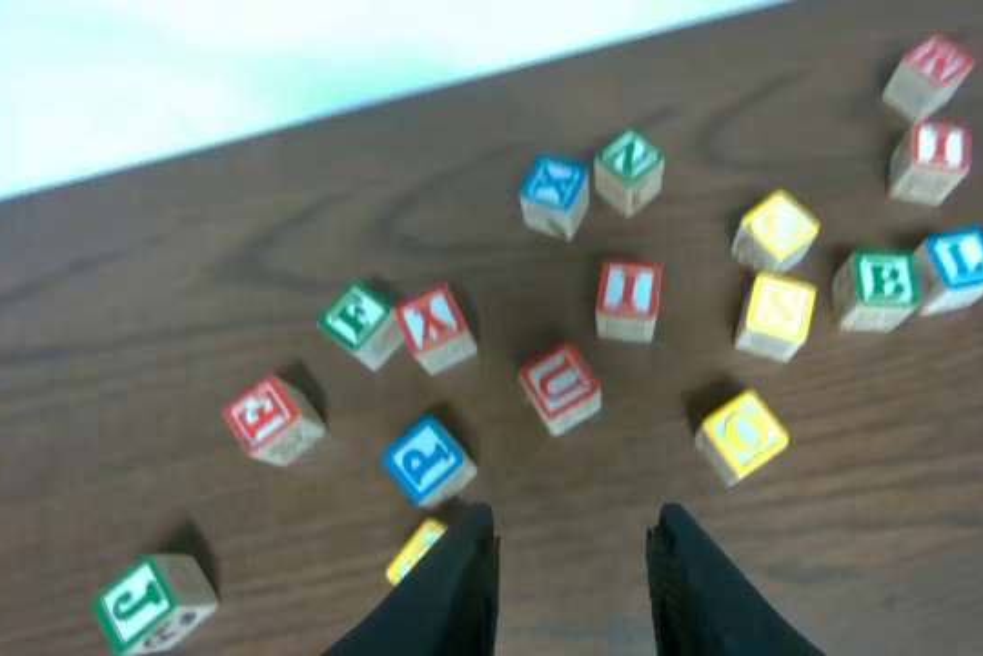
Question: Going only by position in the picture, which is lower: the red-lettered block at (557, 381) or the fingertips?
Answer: The fingertips.

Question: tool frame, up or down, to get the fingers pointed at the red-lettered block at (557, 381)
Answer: Down.

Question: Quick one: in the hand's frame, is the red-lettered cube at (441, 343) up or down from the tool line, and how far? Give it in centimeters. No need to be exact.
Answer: 6 cm down.

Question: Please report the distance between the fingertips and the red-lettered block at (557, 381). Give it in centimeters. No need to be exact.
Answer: 19 cm.

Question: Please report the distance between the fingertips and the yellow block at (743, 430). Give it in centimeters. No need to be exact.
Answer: 19 cm.

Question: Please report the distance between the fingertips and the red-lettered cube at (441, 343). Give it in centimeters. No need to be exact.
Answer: 21 cm.

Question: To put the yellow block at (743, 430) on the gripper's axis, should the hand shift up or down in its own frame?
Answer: Down.

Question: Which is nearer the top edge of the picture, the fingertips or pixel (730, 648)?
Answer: The fingertips.

